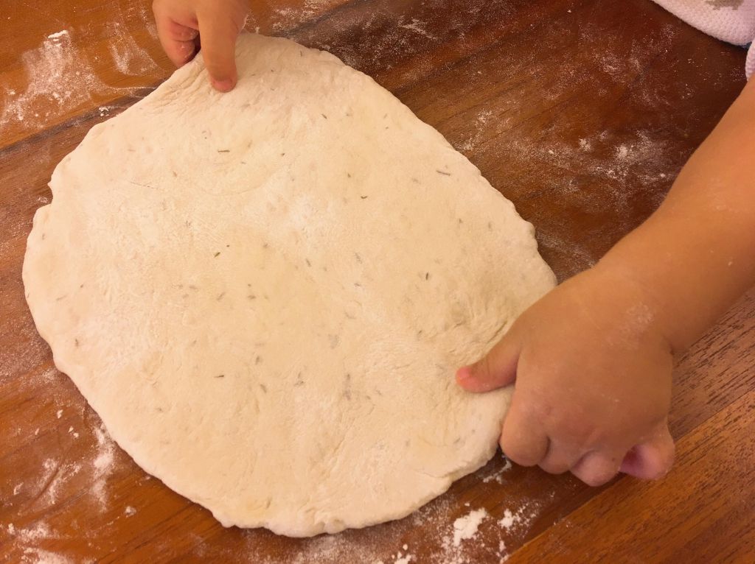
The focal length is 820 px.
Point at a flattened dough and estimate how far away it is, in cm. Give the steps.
Location: (280, 291)
Endpoints: (80, 148), (495, 445)
Span in pixels = √((495 - 80)² + (445 - 148)²) = 510 px
Actual span ≈ 21.5 cm
Depth = focal length · actual span / span in pixels = 820 · 21.5 / 510 = 34.6 cm
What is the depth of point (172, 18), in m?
0.379
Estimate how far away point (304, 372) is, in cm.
32.7
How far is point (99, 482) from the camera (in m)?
0.330
